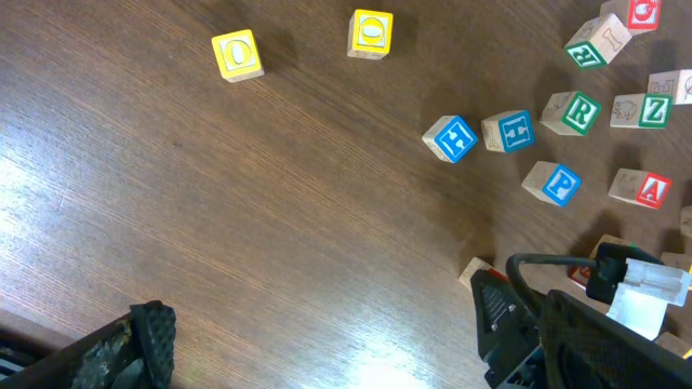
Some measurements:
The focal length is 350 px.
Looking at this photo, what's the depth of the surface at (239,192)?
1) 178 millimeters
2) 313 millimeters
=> 2
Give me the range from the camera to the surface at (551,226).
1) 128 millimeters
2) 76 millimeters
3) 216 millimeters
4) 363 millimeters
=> 4
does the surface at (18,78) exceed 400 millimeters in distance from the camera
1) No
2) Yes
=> 1
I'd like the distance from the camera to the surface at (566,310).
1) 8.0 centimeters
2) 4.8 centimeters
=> 1
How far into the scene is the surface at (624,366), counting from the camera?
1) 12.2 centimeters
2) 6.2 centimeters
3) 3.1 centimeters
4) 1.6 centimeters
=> 2
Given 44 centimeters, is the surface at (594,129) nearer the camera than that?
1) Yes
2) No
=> 1
